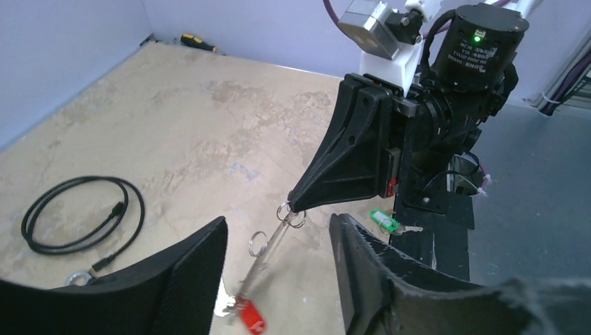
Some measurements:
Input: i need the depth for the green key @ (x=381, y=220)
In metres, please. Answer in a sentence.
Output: The z-distance from the camera to the green key @ (x=381, y=220) is 0.472m.
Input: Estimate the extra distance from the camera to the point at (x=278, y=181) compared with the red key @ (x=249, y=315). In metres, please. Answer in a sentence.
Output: Taking the red key @ (x=249, y=315) as the reference, the point at (x=278, y=181) is farther away by 0.143m.
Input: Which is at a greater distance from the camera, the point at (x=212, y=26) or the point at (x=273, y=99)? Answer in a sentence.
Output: Comparing the point at (x=273, y=99) and the point at (x=212, y=26), the more distant object is the point at (x=212, y=26).
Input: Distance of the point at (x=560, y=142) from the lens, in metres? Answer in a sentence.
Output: The distance from the camera to the point at (x=560, y=142) is 0.604m.
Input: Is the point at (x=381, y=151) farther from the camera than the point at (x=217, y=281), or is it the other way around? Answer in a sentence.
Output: Of the point at (x=381, y=151) and the point at (x=217, y=281), the one with the larger depth is the point at (x=381, y=151).
